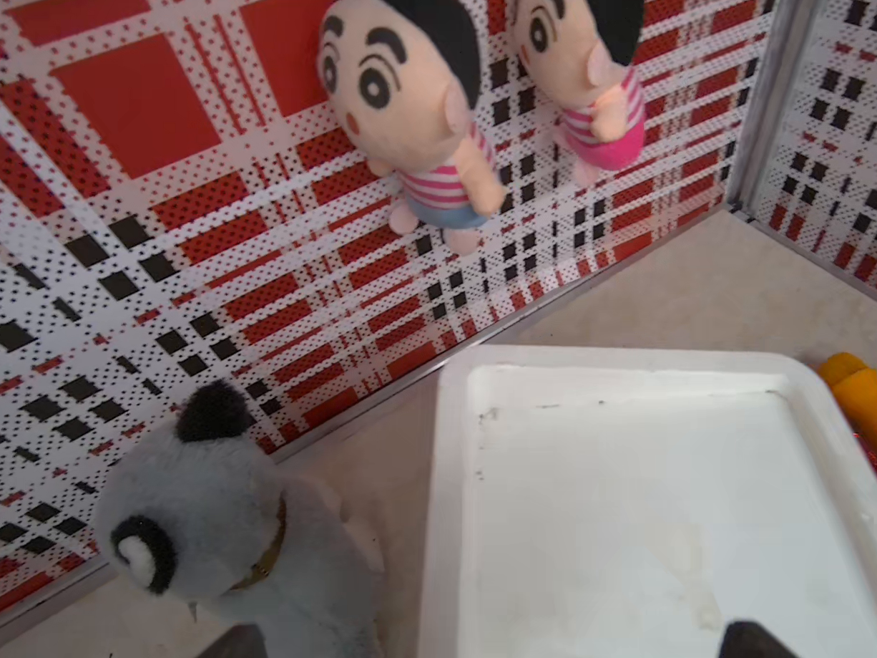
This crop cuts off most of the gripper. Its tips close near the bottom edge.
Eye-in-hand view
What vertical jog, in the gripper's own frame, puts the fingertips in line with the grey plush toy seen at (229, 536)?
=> 14.5 centimeters down
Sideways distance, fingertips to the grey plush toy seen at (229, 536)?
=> 17.4 centimeters to the left
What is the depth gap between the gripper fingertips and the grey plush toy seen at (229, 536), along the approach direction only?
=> Approximately 17.7 centimeters
